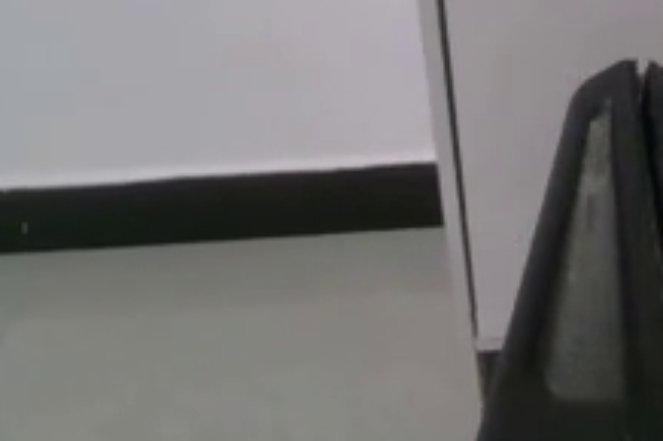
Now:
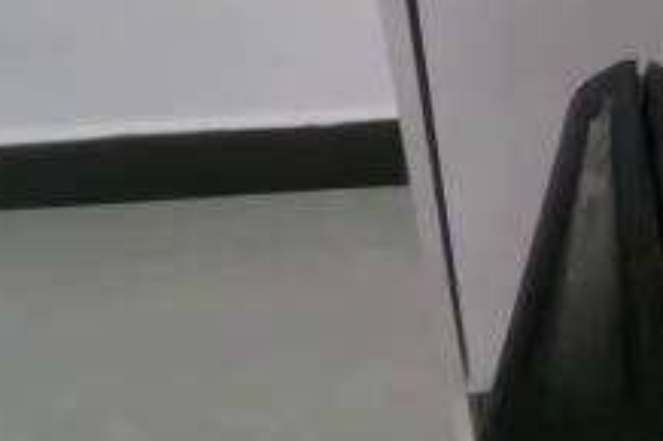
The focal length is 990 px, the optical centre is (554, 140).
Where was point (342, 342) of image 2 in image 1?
[368, 353]
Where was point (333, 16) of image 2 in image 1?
[365, 70]
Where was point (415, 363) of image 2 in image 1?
[432, 369]
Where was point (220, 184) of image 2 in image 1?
[263, 223]
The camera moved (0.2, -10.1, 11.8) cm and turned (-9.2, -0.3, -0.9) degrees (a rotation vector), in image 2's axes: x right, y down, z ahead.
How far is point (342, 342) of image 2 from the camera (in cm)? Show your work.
In image 1: (368, 353)
Lens distortion: small
Corrected for the turn = (368, 353) rotated by (9.2, 0.3, 0.9) degrees = (375, 188)
Shift in y = 188 - 342 = -154 px
Pixels from centre = 188 - 140 = 48 px
Depth = (focal length * move down - pixels from centre * move ahead) / shift = (990 * (-10.1) - 48 * 11.8) / (-154) = (-9999 - 566.4) / (-154) = -10565.4 / (-154) = 68.6 cm
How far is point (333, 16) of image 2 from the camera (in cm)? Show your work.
In image 1: (365, 70)
Lens distortion: small
Corrected for the turn = (365, 70) rotated by (9.2, 0.3, 0.9) degrees = (368, -96)
Shift in y = -96 - 16 = -112 px
Pixels from centre = -96 - 140 = -236 px
Depth = (focal length * move down - pixels from centre * move ahead) / shift = (990 * (-10.1) - (-236) * 11.8) / (-112) = (-9999 - (-2784.8)) / (-112) = -7214.2 / (-112) = 64.4 cm
